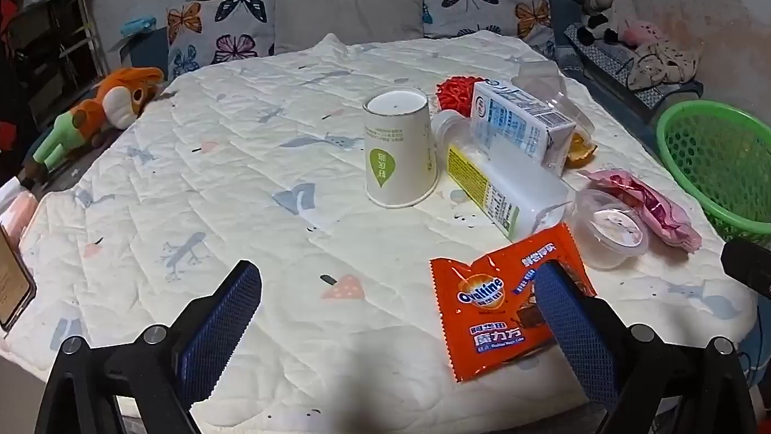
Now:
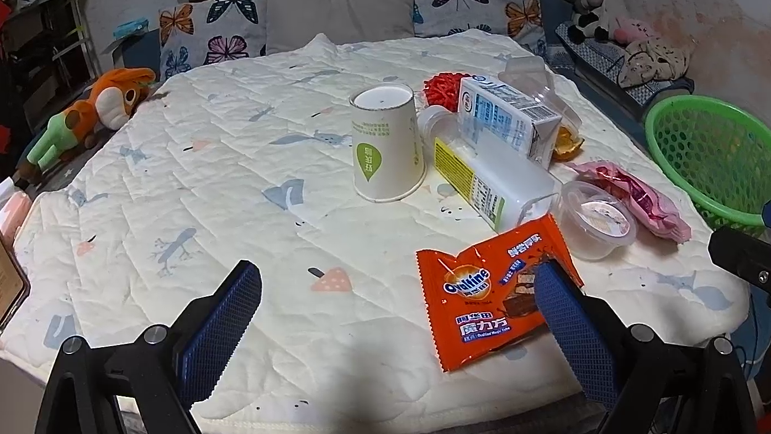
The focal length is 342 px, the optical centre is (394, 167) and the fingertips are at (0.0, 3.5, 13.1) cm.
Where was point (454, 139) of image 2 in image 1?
[467, 144]
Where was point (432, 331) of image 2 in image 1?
[446, 341]
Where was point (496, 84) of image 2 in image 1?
[510, 89]
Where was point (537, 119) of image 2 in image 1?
[551, 126]
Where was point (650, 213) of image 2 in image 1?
[663, 223]
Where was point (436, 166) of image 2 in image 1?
[449, 171]
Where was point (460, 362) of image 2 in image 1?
[474, 373]
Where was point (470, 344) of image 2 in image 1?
[484, 354]
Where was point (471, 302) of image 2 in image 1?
[485, 311]
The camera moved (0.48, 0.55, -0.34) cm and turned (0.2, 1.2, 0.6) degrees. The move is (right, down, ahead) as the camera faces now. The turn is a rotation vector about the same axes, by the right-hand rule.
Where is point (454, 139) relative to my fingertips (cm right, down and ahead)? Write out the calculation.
In image 1: (467, 144)
Lens distortion: small
Corrected for the turn = (467, 144) rotated by (-0.2, -1.2, -0.6) degrees = (459, 145)
Parallax in y = 145 − 139 = 6 px, too small to triangulate
Depth by eye ≈ 30.8 cm
Right of the camera = (x − centre x) × depth / focal length = (454 − 394) × 30.8 / 342 = 5.4 cm
Down from the camera = (y − centre y) × depth / focal length = (139 − 167) × 30.8 / 342 = -2.5 cm
From the fingertips = (right, down, depth) − fingertips = (5.4, -2.5, 30.8) − (0.0, 3.5, 13.1) = (5.4, -6.0, 17.7) cm
Between the fingers? no
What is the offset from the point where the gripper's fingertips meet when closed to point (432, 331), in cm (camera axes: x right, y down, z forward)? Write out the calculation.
In image 1: (446, 341)
Lens distortion: too large to triangulate
Depth by eye ≈ 17.9 cm
Right of the camera ≈ 2.1 cm
Down from the camera ≈ 9.4 cm
From the fingertips = (right, down, depth) − fingertips = (2.1, 9.4, 17.9) − (0.0, 3.5, 13.1) = (2.1, 5.9, 4.8) cm
Between the fingers? no
